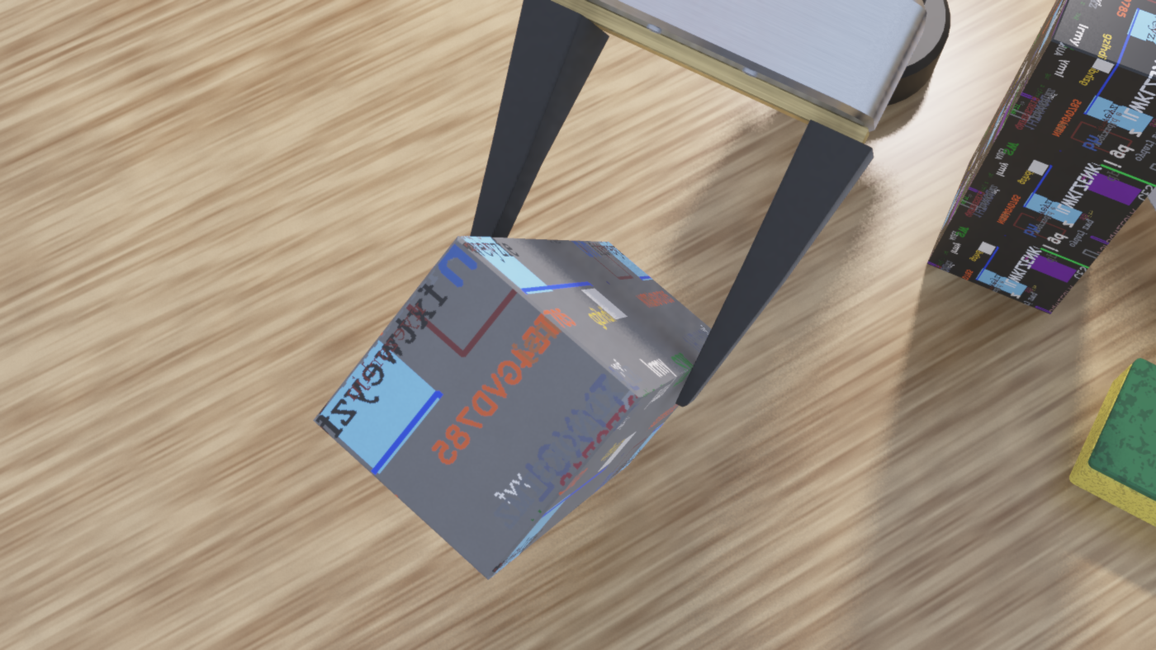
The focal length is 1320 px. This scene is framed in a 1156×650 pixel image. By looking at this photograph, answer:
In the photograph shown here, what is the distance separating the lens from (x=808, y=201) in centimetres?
41.9

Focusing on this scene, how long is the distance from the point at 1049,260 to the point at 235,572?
438 millimetres

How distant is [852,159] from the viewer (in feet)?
1.350

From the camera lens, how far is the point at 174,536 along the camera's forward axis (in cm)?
66.7

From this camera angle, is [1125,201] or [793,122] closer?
[1125,201]

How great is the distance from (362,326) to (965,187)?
324 millimetres

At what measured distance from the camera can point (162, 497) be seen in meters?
0.675

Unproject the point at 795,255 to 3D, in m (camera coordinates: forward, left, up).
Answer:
(0.425, -0.070, 0.022)

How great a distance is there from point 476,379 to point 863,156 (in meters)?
0.143

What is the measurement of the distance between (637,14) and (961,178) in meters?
0.383

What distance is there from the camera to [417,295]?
362mm

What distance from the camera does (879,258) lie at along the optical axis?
727 mm

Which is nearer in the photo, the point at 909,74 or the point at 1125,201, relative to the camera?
the point at 1125,201

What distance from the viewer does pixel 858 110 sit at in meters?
0.405

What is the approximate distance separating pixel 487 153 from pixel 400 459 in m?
0.410

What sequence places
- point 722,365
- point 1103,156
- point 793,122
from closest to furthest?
1. point 1103,156
2. point 722,365
3. point 793,122

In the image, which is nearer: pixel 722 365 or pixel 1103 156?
pixel 1103 156

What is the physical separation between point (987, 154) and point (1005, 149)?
0.010m

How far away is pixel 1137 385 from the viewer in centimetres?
66.1

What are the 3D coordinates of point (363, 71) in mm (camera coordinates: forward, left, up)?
(775, 126, 149)

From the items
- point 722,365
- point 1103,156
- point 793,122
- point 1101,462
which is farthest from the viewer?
point 793,122

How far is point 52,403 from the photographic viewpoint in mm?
695

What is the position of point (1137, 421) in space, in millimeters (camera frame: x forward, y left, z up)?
(654, -277, -48)
